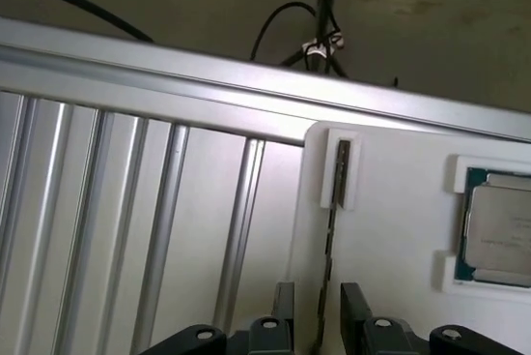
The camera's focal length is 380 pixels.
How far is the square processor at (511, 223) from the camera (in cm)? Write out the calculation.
True size ~ 5.2 cm
Opposite edges: (504, 284), (518, 173)
Size in pixels = sqrt((518 - 504)**2 + (284 - 173)**2) = 112 px
Distance = focal length * true size / size in pixels = 380 * 5.2 / 112 = 17.6 cm
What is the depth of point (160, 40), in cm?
107.6
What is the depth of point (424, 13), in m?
1.079
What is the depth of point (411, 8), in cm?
108.0
